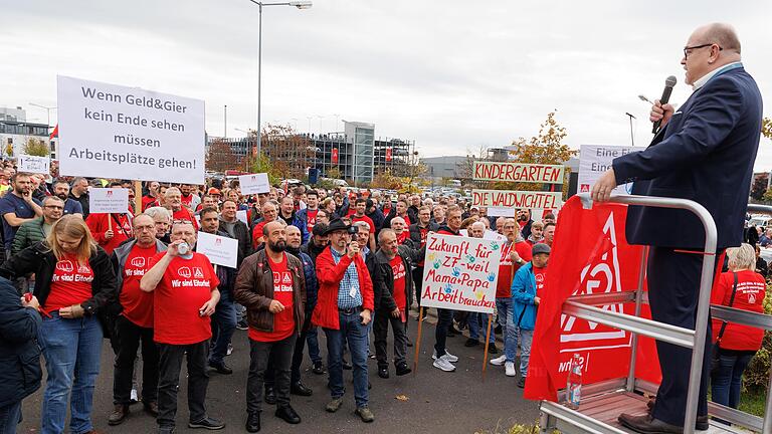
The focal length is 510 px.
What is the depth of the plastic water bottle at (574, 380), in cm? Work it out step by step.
Edge pixels: (575, 354), (572, 406)
True span ≈ 25.4 cm
Span in pixels = √((575 - 572)² + (406 - 354)²) = 52 px
Depth = focal length × true span / span in pixels = 510 × 25.4 / 52 = 249.1 cm
